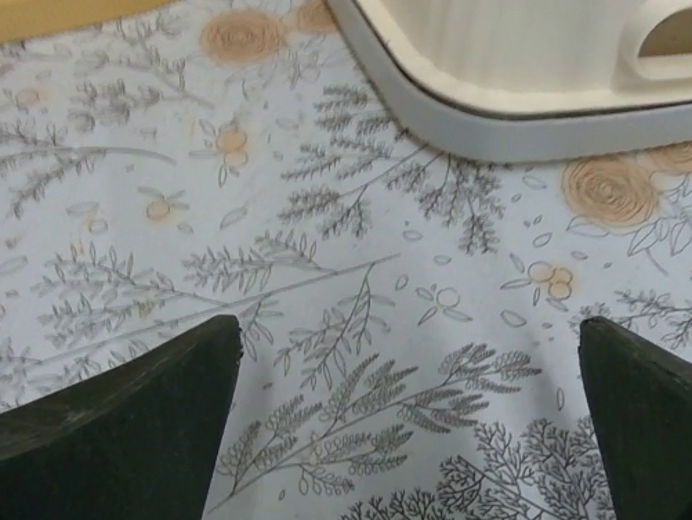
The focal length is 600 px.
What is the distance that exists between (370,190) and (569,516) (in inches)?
5.38

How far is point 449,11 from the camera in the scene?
20.1cm

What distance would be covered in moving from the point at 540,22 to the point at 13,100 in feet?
0.732

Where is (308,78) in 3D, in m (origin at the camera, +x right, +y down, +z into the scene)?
(-0.016, -0.082, 0.273)

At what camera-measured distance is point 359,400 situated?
0.642ft

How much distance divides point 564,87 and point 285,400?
0.147 m

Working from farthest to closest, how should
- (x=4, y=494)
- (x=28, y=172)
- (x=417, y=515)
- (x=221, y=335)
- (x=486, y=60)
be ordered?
(x=28, y=172)
(x=486, y=60)
(x=417, y=515)
(x=221, y=335)
(x=4, y=494)

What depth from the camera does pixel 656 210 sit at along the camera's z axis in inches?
8.95

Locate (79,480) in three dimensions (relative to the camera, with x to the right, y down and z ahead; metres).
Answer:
(-0.036, 0.030, 0.084)

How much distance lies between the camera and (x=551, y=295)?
0.692ft

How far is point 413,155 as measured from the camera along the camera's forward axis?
0.811ft

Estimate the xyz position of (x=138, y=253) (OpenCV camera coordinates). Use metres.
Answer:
(-0.075, -0.002, 0.229)

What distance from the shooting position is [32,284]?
22.5 cm

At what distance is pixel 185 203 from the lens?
9.43 inches

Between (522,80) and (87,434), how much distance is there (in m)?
0.180

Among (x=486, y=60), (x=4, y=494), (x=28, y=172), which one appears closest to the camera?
(x=4, y=494)

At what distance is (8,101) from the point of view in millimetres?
272

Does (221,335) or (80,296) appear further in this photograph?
(80,296)

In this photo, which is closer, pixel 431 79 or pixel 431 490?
pixel 431 490

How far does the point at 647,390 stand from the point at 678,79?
15.7 cm

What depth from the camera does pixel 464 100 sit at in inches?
8.41

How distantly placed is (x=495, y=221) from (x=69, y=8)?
21.7 centimetres

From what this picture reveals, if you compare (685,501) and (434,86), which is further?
(434,86)
